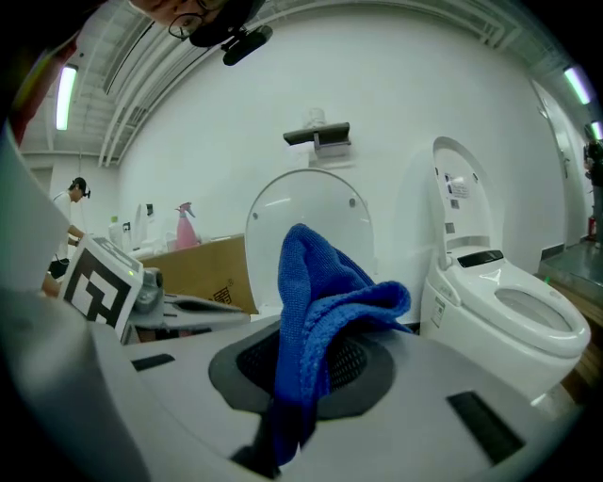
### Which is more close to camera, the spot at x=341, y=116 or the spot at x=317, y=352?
spot at x=317, y=352

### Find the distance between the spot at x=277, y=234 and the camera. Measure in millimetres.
404

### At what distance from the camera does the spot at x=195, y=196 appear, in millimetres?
851

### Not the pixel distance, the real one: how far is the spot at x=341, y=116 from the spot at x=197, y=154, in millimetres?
1025

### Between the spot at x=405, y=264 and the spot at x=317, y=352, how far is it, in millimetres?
722

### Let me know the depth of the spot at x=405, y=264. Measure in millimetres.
600

